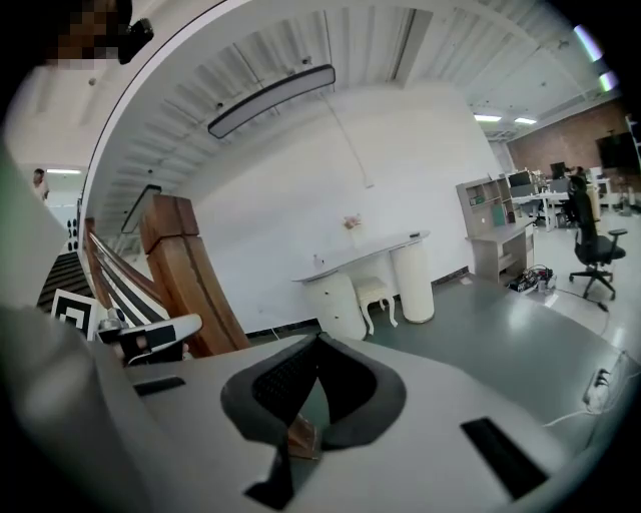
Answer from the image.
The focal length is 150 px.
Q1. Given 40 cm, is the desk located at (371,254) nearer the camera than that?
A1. no

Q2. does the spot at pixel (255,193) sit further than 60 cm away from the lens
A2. yes

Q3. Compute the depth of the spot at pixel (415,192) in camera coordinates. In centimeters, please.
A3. Approximately 133.0 cm.

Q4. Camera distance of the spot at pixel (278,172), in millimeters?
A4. Depth: 1489 mm.

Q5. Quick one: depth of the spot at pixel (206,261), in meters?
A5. 0.450 m from the camera.

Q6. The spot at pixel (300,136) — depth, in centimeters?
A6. The spot at pixel (300,136) sits about 138.8 cm away.

